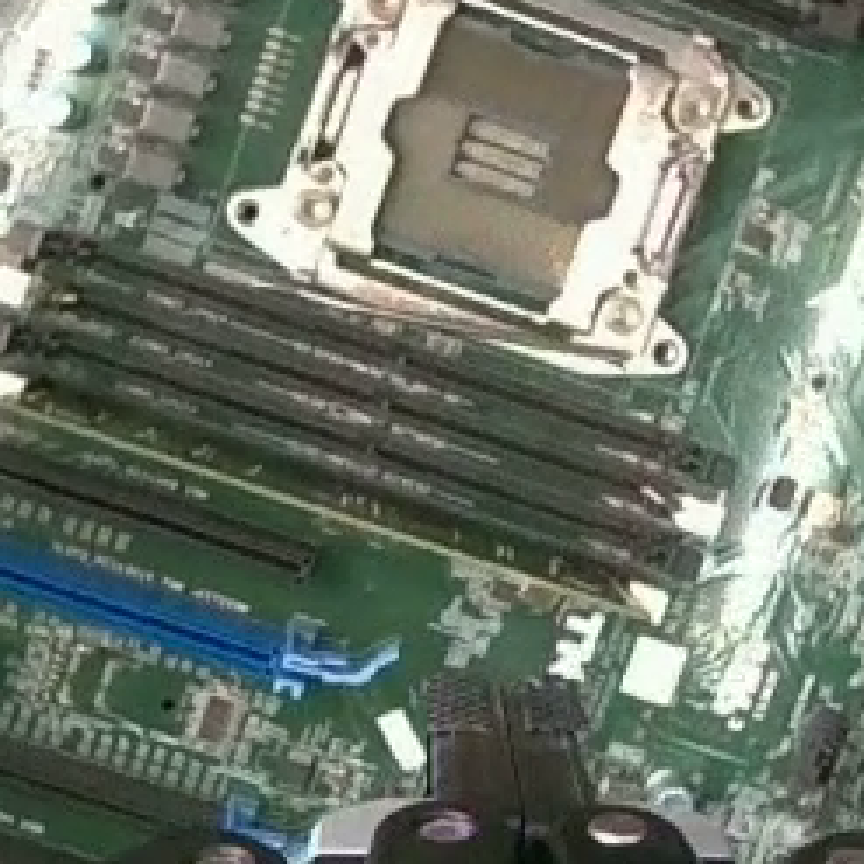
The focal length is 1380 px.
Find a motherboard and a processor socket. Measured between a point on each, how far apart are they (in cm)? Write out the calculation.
Motherboard: at (362, 222), depth ≈ 29.1 cm
Processor socket: at (491, 183), depth ≈ 29.5 cm
Difference across the image ≈ 2.9 cm
Depth difference = 29.5 - 29.1 = 0.4 cm
Total distance = √(difference across the image² + depth difference²) = √(2.9² + 0.4²) = 2.9 cm
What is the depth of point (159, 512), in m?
0.288
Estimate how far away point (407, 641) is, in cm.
30.1
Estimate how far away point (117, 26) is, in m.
0.292
